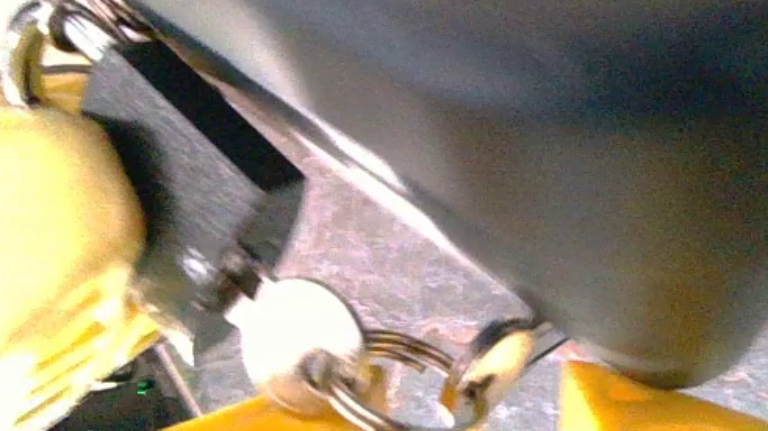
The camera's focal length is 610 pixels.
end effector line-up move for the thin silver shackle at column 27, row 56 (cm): left 5.9, up 5.0
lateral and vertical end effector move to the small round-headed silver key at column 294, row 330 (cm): left 2.2, up 2.1
